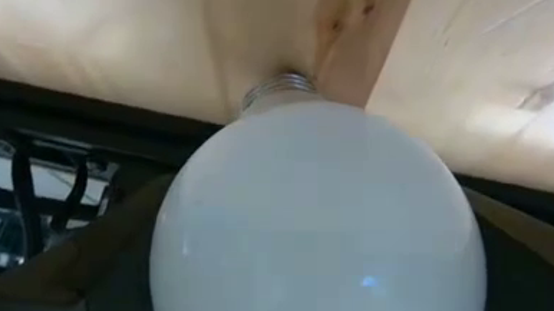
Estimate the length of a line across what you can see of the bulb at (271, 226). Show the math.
Actual span ≈ 5.5 cm
Edge pixels: (155, 226), (477, 226)
Apparent span = 477 - 155 = 322 px
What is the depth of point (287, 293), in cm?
7.0
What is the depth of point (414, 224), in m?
0.07
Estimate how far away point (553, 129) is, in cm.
14.6
